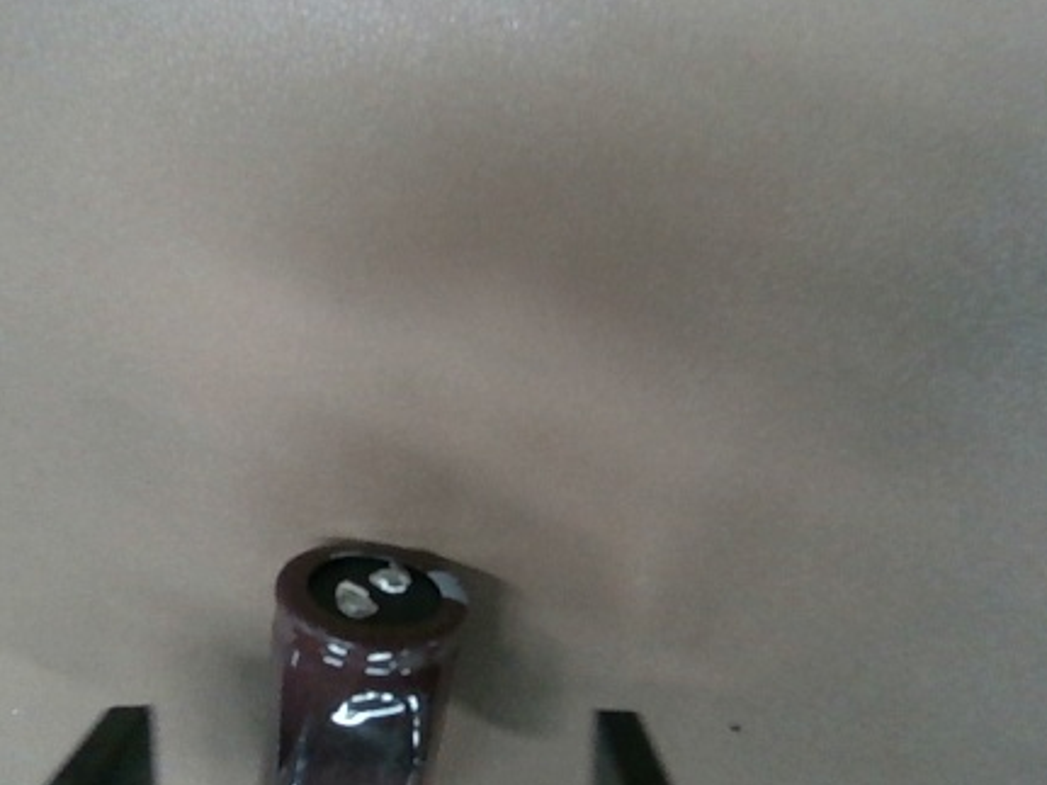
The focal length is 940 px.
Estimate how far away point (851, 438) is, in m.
0.143
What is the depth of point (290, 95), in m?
0.139
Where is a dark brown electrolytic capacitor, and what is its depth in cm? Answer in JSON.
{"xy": [365, 635], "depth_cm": 13.7}
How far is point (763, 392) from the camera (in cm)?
14.3
